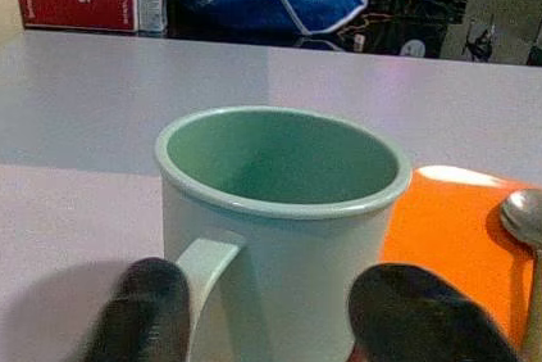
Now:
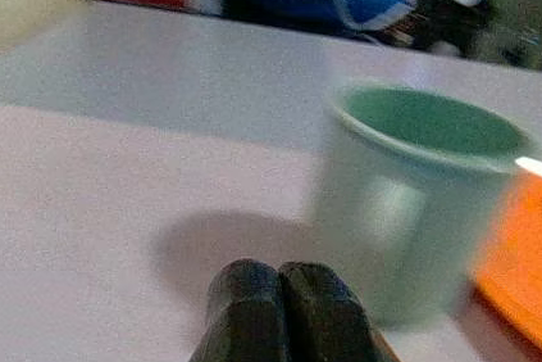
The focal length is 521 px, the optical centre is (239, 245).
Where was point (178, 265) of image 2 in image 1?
[25, 333]
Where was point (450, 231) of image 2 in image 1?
[295, 286]
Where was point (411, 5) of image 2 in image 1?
[364, 5]
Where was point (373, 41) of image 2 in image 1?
[330, 47]
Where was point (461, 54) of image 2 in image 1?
[429, 50]
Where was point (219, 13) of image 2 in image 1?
[163, 32]
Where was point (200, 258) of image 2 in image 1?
[54, 323]
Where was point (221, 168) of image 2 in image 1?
[111, 208]
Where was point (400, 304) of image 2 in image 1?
out of view
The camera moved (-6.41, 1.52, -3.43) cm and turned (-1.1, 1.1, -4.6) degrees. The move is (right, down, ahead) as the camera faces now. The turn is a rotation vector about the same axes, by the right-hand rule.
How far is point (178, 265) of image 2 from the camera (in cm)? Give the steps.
Same point in image 1: (25, 333)
Lens distortion: small
Without the rotation = (25, 333) rotated by (1.1, -1.1, 4.6) degrees = (8, 306)
Shift in x = 8 - 178 = -170 px
Pixels from centre = 8 - 239 = -231 px
Depth = (focal length · move right - pixels from centre · move ahead) / shift = (521 · (-6.41) - (-231) · (-3.43)) / (-170) = (-3339.61 - 792.33) / (-170) = -4131.94 / (-170) = 24.3 cm
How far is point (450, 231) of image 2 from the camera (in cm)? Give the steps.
Same point in image 1: (295, 286)
Lens distortion: small
Without the rotation = (295, 286) rotated by (1.1, -1.1, 4.6) degrees = (282, 280)
Shift in x = 282 - 450 = -168 px
Pixels from centre = 282 - 239 = 43 px
Depth = (focal length · move right - pixels from centre · move ahead) / shift = (521 · (-6.41) - 43 · (-3.43)) / (-168) = (-3339.61 - (-147.49)) / (-168) = -3192.12 / (-168) = 19.0 cm
